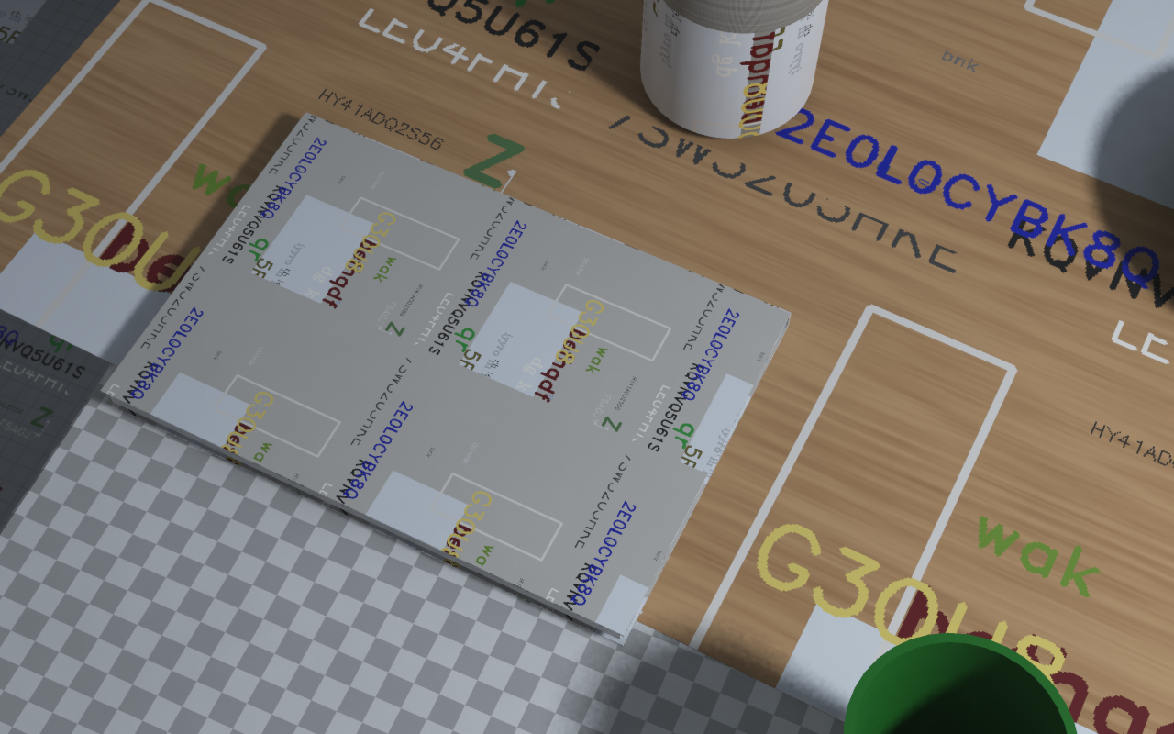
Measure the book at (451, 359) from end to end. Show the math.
Physical size ≈ 21.7 cm
Endpoints: (207, 245), (708, 480)
Apparent size = √((708 − 207)² + (480 − 245)²) = 553 px
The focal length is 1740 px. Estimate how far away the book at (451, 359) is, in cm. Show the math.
Depth = focal length × physical size / apparent size = 1740 × 21.7 / 553 = 68.3 cm
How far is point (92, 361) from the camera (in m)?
1.488
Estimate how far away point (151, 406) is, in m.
0.645
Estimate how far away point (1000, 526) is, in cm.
63.5
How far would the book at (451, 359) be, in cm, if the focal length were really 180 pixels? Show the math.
Depth = focal length × physical size / apparent size = 180 × 21.7 / 553 = 7.1 cm
